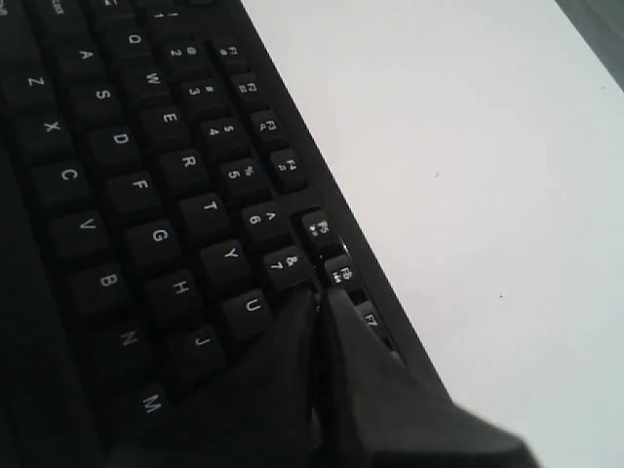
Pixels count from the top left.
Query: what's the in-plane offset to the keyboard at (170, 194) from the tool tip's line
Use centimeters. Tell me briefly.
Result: You'd go 4.9 cm left and 2.2 cm up.
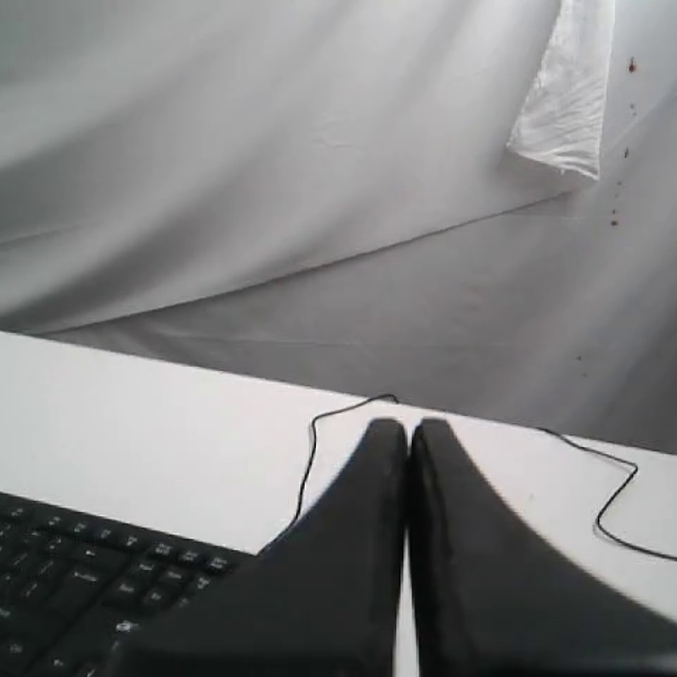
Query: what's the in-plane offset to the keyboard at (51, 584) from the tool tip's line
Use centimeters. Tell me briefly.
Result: You'd go 20.0 cm left and 21.7 cm down.
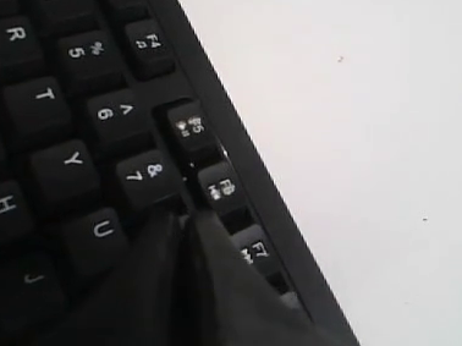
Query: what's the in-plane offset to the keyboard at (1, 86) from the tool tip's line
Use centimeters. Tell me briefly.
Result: You'd go 4.5 cm left and 2.7 cm up.
